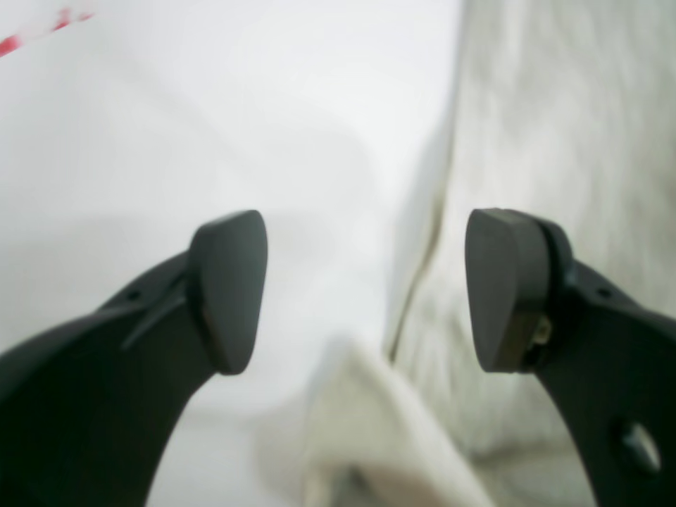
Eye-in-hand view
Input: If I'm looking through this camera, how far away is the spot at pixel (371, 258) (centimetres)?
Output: 18.9 centimetres.
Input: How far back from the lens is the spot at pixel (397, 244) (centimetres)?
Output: Roughly 18.4 centimetres.
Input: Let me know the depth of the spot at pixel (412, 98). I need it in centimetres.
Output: The spot at pixel (412, 98) sits about 17.1 centimetres away.
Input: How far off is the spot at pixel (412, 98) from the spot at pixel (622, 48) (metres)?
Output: 0.085 metres
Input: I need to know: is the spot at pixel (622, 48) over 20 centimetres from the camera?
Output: No
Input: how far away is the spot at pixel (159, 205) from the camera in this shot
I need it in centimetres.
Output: 22.5 centimetres.
